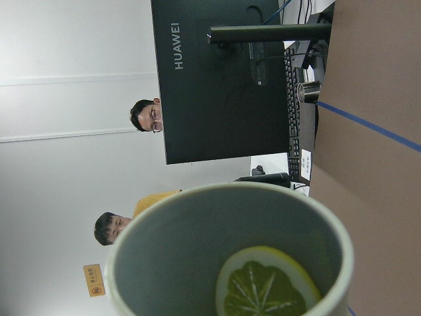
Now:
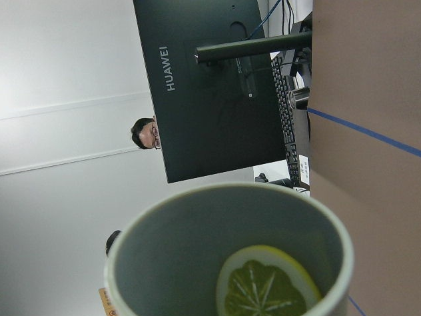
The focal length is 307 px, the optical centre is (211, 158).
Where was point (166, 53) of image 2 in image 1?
[177, 30]
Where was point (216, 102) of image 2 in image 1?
[224, 86]
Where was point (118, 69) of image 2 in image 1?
[123, 46]
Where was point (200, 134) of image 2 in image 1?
[205, 117]
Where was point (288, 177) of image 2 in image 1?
[286, 171]
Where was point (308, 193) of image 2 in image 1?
[307, 188]
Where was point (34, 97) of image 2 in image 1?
[34, 66]
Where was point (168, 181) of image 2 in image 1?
[167, 162]
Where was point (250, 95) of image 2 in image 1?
[259, 83]
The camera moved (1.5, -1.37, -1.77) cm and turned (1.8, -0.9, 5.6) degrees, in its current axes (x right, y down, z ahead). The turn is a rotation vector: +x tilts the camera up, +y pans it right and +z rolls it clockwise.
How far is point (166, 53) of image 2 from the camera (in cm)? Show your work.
In image 1: (177, 30)
Lens distortion: small
Without the rotation = (177, 30) rotated by (-1.8, 0.9, -5.6) degrees = (171, 45)
Shift in y = 45 - 53 = -8 px, too small to triangulate
Estimated depth ≈ 74.0 cm
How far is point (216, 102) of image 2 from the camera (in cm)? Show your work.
In image 1: (224, 86)
Lens distortion: small
Without the rotation = (224, 86) rotated by (-1.8, 0.9, -5.6) degrees = (222, 95)
Shift in y = 95 - 102 = -7 px, too small to triangulate
Estimated depth ≈ 76.3 cm
